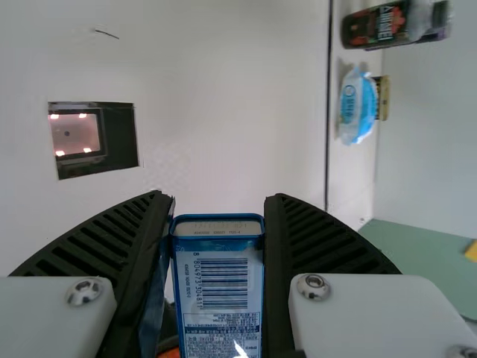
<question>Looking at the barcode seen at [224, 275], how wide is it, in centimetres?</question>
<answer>1.8 cm</answer>
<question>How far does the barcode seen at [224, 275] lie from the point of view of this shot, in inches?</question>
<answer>4.4 in</answer>
